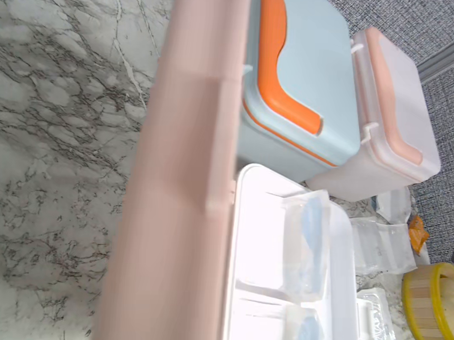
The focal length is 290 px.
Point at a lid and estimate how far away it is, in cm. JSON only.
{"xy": [394, 121], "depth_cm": 38.8}
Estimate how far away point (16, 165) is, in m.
0.268
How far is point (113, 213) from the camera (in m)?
0.305
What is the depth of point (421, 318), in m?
0.544
